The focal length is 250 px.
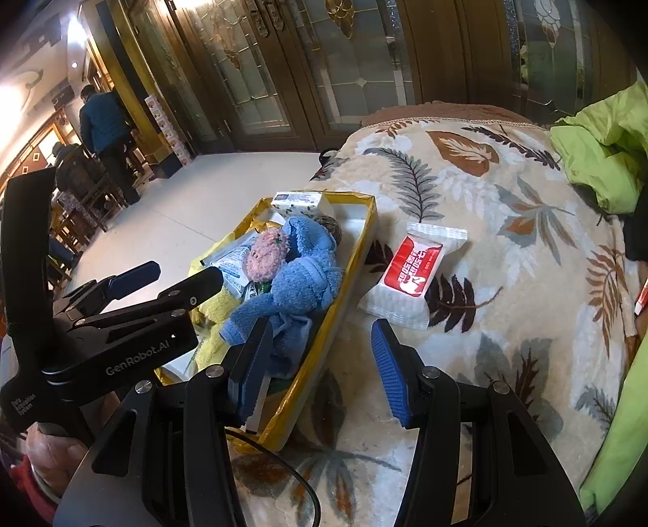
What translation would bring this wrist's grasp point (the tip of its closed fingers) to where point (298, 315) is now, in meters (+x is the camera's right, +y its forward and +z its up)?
(-0.020, 0.075, -0.005)

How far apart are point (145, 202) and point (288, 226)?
96.34 inches

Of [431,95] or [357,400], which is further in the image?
[431,95]

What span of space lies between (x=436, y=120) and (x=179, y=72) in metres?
2.11

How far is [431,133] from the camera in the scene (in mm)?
401

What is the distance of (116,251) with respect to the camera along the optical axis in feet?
5.01

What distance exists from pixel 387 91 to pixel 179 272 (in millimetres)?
1283

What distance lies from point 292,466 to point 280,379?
0.09 m

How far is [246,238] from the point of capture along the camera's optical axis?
30.9cm

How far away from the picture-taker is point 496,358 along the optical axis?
0.587 feet

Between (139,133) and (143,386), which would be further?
(139,133)

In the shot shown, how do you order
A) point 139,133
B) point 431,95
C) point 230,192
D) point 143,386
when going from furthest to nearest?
point 139,133, point 230,192, point 431,95, point 143,386

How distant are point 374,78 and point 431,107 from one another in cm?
57.9

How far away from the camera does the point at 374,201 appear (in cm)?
27.7

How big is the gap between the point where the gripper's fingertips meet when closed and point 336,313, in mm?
84

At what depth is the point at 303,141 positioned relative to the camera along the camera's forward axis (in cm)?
140.8

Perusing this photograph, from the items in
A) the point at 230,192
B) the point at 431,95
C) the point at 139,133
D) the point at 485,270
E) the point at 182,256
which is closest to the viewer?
the point at 485,270

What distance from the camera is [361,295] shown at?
10.24 inches

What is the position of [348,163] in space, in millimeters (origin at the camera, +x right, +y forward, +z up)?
(48, 417, 181)

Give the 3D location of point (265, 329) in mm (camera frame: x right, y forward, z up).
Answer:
(-25, 109, -29)

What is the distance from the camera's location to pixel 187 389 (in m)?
0.07

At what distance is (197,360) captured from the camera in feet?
0.80

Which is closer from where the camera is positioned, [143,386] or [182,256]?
[143,386]

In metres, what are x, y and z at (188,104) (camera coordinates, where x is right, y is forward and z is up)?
(-1.182, 1.656, 1.428)

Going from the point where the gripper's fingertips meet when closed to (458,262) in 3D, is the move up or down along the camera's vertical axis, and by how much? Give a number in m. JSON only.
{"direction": "up", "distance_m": 0.039}

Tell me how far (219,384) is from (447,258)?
256 millimetres

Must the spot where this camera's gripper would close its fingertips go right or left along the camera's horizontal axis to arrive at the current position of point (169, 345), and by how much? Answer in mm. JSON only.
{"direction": "left", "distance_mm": 69}
